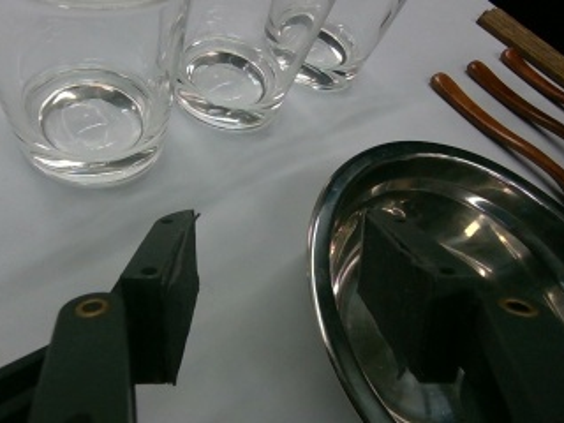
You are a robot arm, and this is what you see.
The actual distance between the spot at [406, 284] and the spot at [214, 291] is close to 89 millimetres.
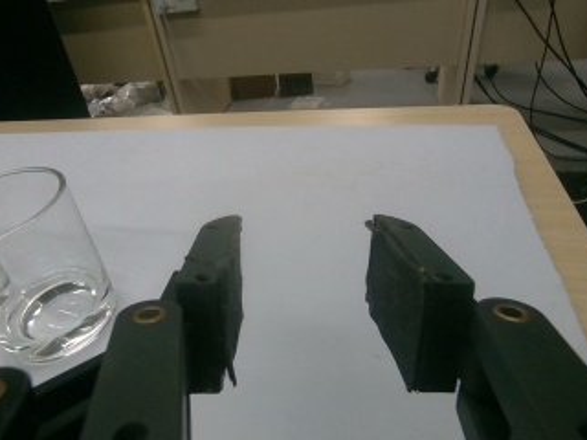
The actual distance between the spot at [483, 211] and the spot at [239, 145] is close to 221 millimetres.
